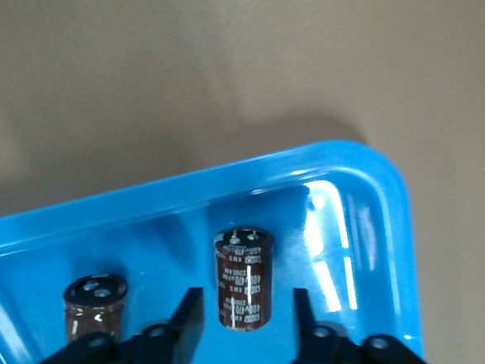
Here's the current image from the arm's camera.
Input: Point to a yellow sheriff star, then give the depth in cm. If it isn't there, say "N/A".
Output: N/A
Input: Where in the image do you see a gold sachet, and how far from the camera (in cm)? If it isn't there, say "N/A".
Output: N/A
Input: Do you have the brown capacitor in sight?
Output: yes
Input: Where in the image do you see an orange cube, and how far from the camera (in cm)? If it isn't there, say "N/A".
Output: N/A
